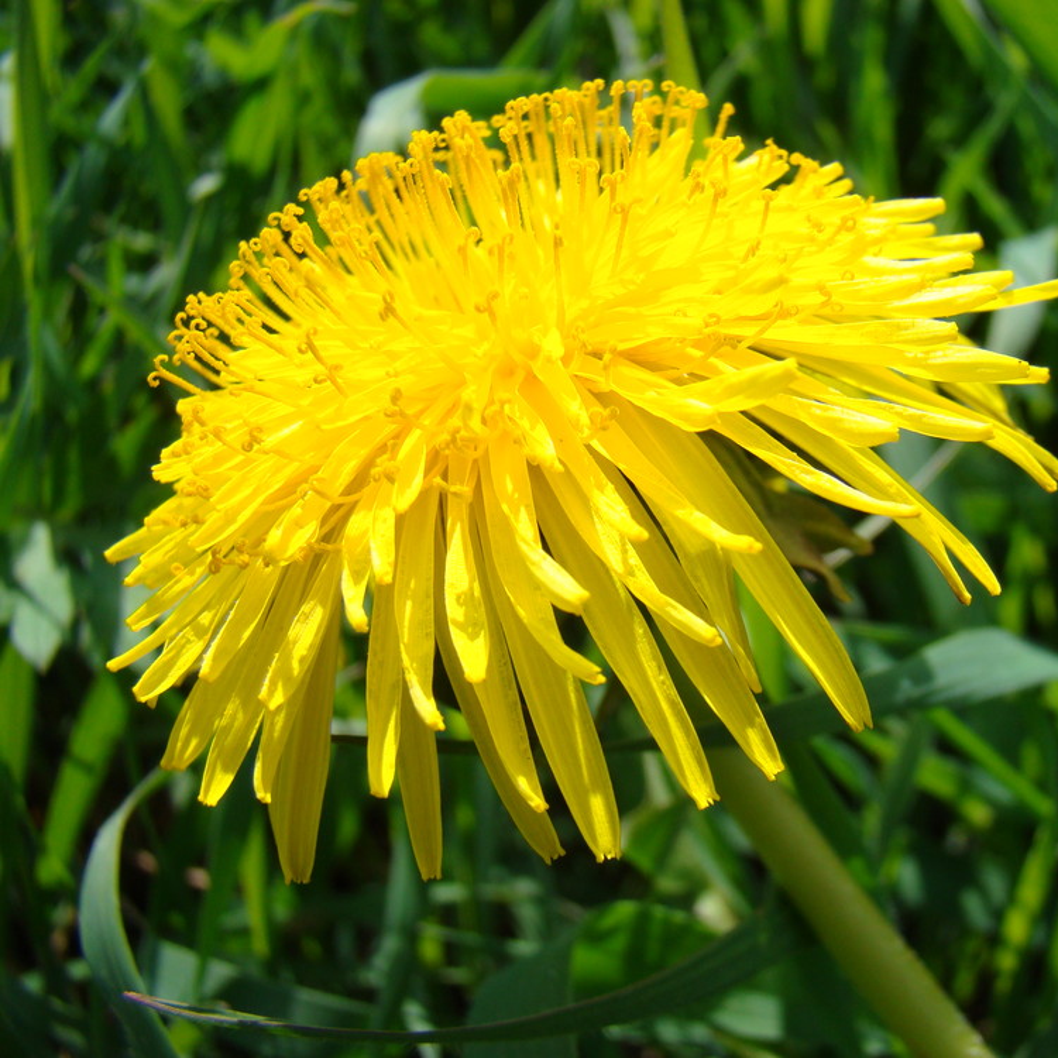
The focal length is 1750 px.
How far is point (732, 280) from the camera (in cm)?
7.9
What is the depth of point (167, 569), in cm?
8.2
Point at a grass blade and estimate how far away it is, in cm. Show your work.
Pixel: (569, 1017)
Endpoints: (146, 1012), (794, 944)
Size in the image = sqrt((794 - 146)^2 + (1012 - 944)^2) = 652 px
Actual size ≈ 3.1 cm
Distance = focal length * actual size / size in the image = 1750 * 3.1 / 652 = 8.3 cm
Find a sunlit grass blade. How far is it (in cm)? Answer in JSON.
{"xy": [926, 683], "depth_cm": 8.8}
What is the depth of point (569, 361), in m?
0.079
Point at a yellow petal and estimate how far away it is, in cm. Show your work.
Pixel: (634, 656)
Endpoints: (546, 490), (710, 803)
Size in the image = sqrt((710 - 546)^2 + (803 - 490)^2) = 353 px
Actual size ≈ 1.5 cm
Distance = focal length * actual size / size in the image = 1750 * 1.5 / 353 = 7.4 cm
